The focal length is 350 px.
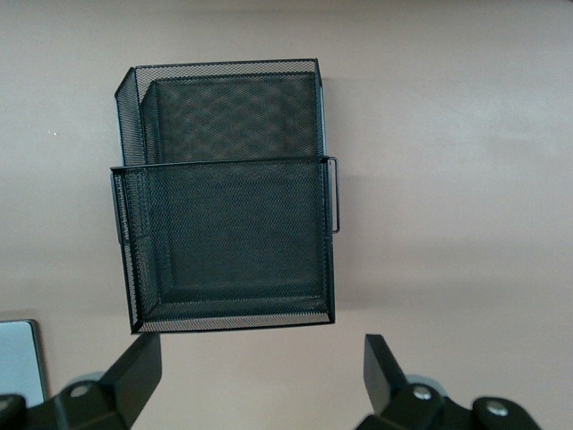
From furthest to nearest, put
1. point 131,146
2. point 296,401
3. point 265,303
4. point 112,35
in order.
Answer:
point 296,401
point 112,35
point 265,303
point 131,146

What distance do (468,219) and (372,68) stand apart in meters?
0.283

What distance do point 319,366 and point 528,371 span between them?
0.362 m

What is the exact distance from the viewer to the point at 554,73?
0.529 m

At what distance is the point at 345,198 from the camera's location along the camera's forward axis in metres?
0.549

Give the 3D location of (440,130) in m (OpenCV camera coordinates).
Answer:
(0.237, -0.134, 0.538)

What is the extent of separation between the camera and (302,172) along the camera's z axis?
0.428 metres

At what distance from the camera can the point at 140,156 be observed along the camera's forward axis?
0.458 meters

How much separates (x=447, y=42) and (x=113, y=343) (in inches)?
28.26

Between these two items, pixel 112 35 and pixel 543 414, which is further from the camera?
pixel 543 414

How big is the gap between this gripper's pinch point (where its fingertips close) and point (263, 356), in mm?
454

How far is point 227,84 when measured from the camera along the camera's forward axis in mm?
519

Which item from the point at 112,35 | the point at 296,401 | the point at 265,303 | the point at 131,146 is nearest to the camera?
the point at 131,146

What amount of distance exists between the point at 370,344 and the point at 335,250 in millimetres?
423

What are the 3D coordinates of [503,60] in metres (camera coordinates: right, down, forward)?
(0.329, -0.239, 0.525)

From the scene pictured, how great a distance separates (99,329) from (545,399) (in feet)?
2.534

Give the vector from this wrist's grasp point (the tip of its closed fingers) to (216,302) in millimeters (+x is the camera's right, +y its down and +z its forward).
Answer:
(-93, 63, 330)

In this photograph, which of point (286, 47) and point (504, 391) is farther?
point (504, 391)

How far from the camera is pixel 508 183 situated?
55.0 cm

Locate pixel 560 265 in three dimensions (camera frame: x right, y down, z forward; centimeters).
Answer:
(44.9, 8.2, 56.8)

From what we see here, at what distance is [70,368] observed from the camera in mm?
579

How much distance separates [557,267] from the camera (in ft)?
1.865

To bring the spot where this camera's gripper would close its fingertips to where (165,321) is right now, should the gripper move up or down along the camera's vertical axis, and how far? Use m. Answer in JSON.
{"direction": "down", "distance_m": 0.071}

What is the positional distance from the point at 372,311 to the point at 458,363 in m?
0.178

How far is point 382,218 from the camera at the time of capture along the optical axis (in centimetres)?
55.4

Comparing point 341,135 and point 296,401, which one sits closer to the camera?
point 341,135

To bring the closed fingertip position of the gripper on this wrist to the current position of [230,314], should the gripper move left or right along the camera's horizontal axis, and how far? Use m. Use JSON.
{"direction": "left", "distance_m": 0.063}
